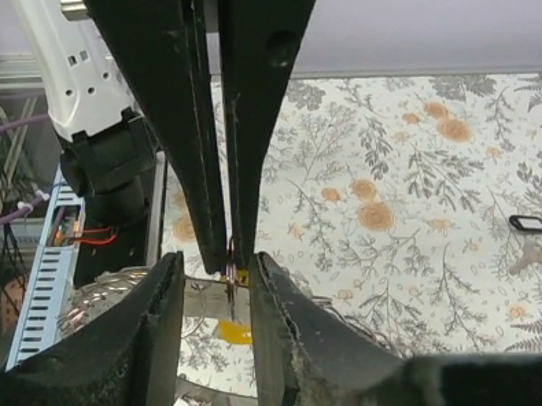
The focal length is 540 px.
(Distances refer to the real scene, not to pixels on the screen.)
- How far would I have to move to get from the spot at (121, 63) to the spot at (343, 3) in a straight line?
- About 69.2 cm.
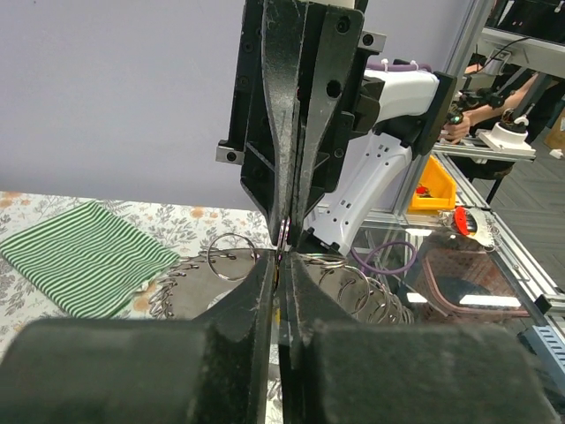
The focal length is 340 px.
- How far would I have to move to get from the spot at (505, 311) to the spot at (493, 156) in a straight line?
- About 77.6 cm.
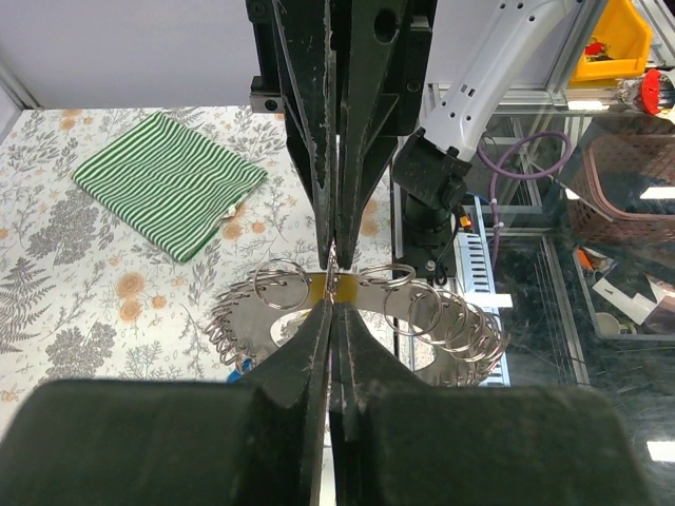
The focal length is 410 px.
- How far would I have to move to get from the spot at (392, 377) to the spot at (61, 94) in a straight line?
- About 99.7 cm.
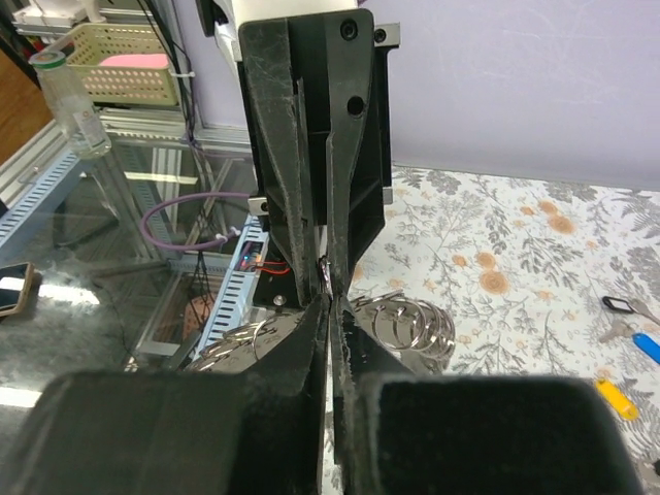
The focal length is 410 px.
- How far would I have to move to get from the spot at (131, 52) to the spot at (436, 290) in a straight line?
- About 93.9 cm.
